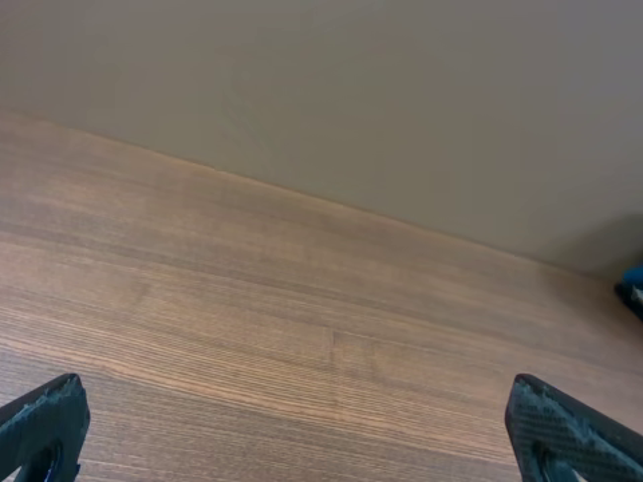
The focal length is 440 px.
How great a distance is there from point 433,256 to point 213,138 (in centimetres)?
33.4

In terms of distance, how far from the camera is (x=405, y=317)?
1.456 ft

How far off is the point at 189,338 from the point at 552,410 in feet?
0.940

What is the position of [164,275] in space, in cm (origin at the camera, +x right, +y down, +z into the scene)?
(-13.8, 3.0, 37.5)

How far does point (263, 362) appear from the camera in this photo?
0.329m

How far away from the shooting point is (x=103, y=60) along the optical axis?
1.727 feet

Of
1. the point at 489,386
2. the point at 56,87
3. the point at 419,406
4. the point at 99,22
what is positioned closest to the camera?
the point at 419,406

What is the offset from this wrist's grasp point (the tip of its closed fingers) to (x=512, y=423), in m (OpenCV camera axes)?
(0.047, 0.006, 0.000)

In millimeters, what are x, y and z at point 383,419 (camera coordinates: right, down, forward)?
(46, 132, 322)

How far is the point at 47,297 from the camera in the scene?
31.0cm

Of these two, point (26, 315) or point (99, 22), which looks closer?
point (26, 315)

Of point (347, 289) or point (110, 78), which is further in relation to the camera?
point (110, 78)

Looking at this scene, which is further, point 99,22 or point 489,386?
point 99,22

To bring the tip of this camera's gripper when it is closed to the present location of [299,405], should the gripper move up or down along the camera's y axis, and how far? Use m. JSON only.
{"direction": "down", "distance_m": 0.082}

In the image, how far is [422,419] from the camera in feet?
1.094

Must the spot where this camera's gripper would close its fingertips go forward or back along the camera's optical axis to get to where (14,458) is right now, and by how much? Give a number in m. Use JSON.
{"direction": "back", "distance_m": 0.026}

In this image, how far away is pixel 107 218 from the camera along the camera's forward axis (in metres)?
0.417

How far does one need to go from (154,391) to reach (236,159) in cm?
38.5

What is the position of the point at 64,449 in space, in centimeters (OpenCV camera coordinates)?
(-5.1, 4.2, 8.4)

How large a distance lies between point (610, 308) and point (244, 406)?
57.2cm

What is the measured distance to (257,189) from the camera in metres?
0.585

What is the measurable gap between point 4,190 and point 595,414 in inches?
19.15

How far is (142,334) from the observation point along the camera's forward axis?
0.313 meters

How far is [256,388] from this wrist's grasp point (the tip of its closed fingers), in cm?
22.7

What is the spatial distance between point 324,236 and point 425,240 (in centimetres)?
16.8

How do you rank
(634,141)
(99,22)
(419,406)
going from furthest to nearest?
(634,141) > (99,22) > (419,406)

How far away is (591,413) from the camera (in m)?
0.076
